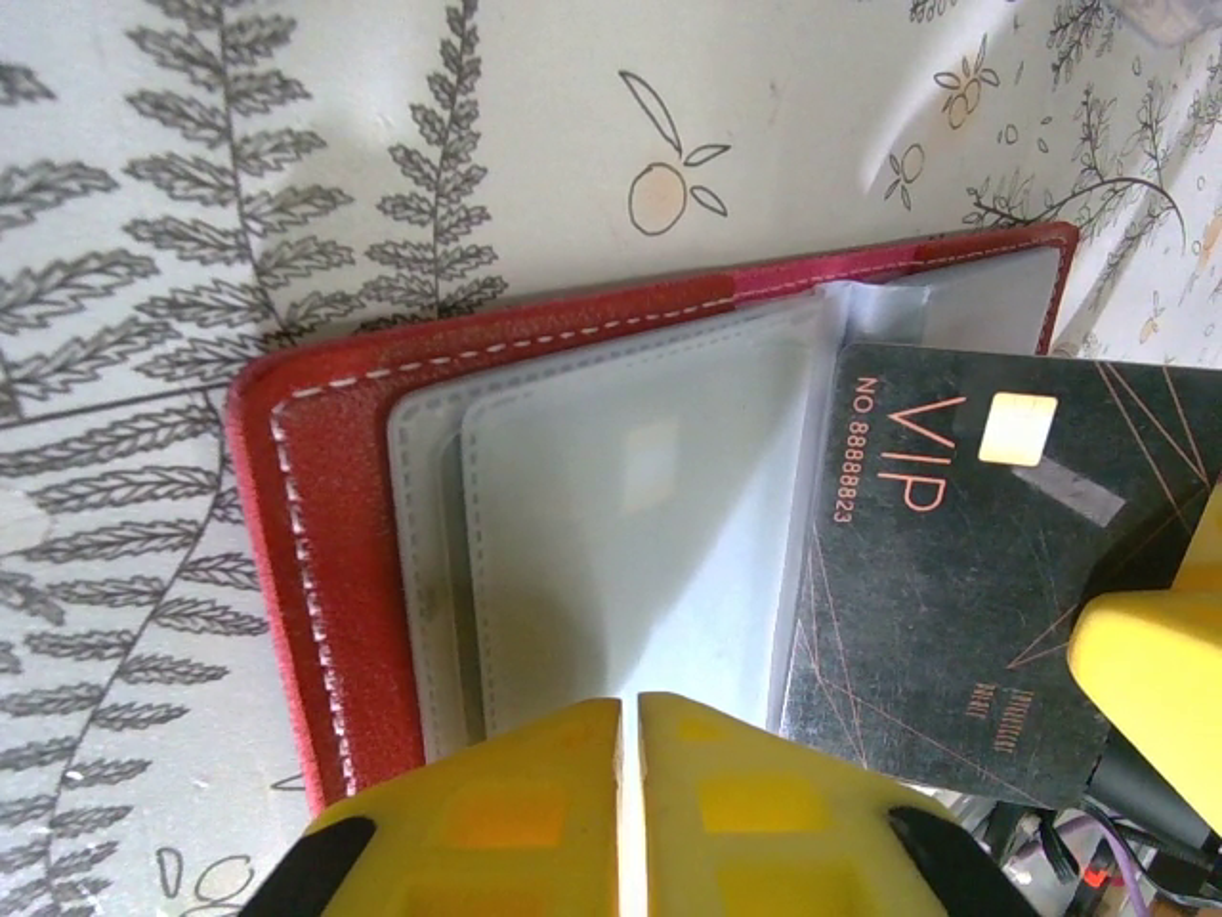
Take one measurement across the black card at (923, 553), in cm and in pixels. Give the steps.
True span ≈ 4.9 cm
Edges: (810, 534), (1133, 590)
Apparent span = √((1133 − 810)² + (590 − 534)²) = 328 px
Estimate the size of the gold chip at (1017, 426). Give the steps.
True span ≈ 1.0 cm
Edges: (1008, 465), (1026, 393)
Apparent span = √((1026 − 1008)² + (465 − 393)²) = 74 px
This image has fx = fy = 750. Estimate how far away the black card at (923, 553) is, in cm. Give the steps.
Depth = focal length × true span ÷ apparent span = 750 × 4.9 ÷ 328 = 11.2 cm
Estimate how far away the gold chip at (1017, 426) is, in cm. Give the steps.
Depth = focal length × true span ÷ apparent span = 750 × 1.0 ÷ 74 = 10.1 cm
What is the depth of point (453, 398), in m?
0.07
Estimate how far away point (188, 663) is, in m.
0.07
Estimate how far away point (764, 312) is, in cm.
9.5
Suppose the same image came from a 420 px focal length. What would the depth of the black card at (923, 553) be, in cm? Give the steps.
Depth = focal length × true span ÷ apparent span = 420 × 4.9 ÷ 328 = 6.3 cm
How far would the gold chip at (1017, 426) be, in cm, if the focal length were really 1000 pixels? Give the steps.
Depth = focal length × true span ÷ apparent span = 1000 × 1.0 ÷ 74 = 13.5 cm
